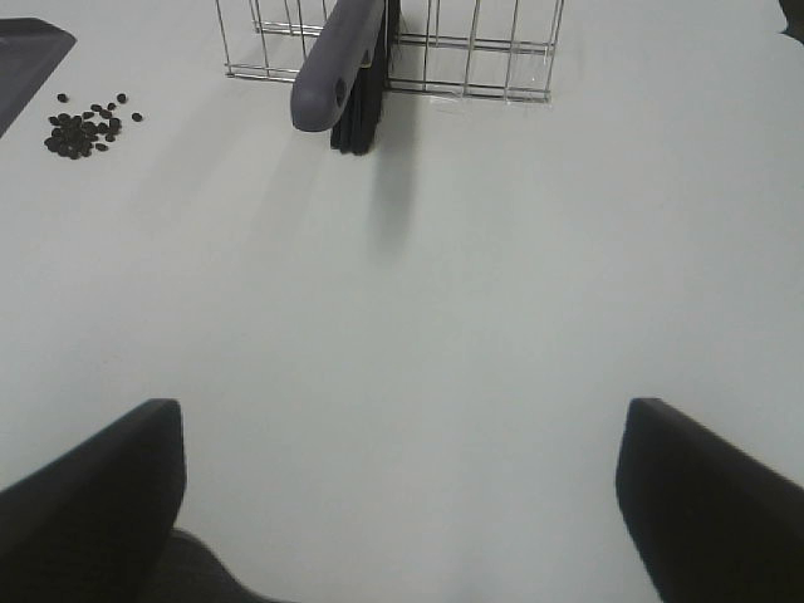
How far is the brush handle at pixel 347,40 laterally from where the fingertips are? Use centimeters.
3 centimeters left
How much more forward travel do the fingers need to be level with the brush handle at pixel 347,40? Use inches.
12 inches
